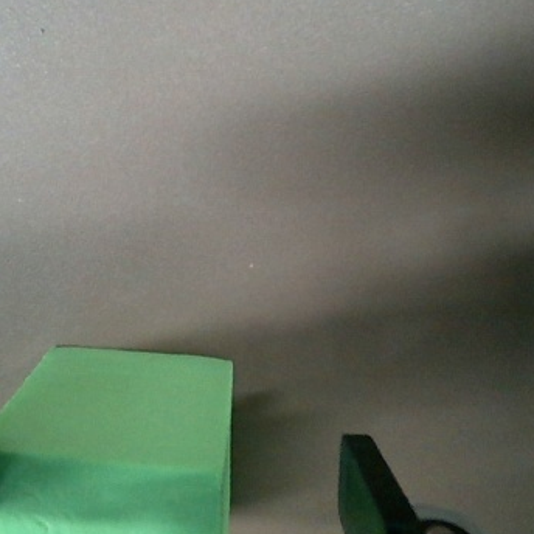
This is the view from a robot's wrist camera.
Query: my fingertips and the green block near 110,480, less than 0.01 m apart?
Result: No
